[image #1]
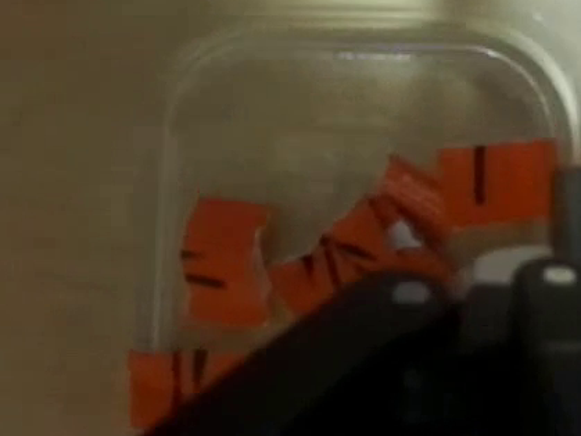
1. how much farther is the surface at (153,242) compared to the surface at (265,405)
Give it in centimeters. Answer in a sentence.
The surface at (153,242) is farther by 15.0 cm.
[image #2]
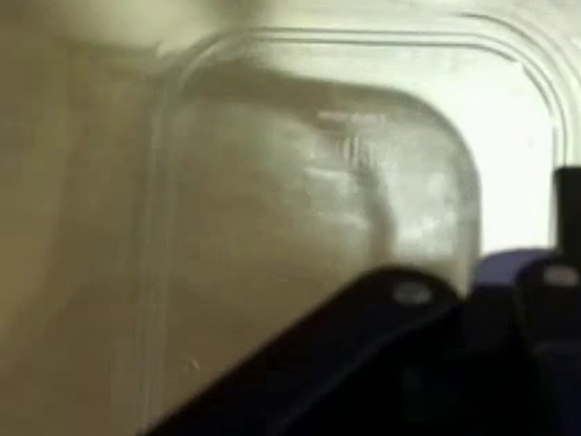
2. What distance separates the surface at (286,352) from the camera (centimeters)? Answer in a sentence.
That's 11.2 cm.
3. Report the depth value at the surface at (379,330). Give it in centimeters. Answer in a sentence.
It's 11.5 cm away.
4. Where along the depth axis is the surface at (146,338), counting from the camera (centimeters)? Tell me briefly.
Looks like 27.6 cm.
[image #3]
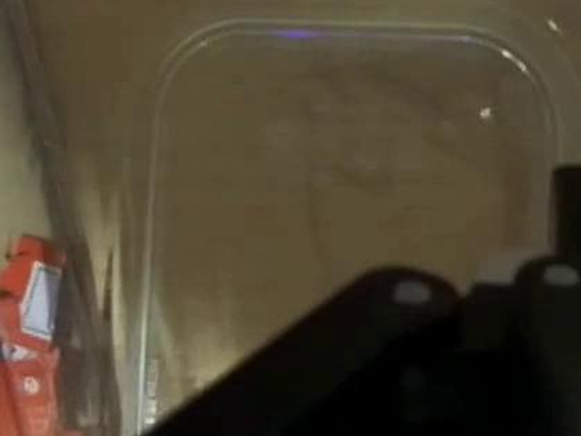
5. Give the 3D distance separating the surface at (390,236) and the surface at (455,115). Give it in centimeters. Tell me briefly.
Roughly 3.5 cm.
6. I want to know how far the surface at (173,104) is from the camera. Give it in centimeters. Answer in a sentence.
The surface at (173,104) sits about 26.5 cm away.
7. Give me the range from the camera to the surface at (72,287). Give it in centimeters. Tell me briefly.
Estimated at 28.9 cm.
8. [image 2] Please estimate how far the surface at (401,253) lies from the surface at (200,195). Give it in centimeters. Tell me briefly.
Best guess: 5.6 cm.
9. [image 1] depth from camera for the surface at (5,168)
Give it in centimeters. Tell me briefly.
Around 26.7 cm.
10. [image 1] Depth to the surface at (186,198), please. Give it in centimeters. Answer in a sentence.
The surface at (186,198) sits about 25.1 cm away.
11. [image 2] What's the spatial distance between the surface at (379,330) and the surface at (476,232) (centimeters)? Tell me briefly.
Best guess: 15.9 cm.
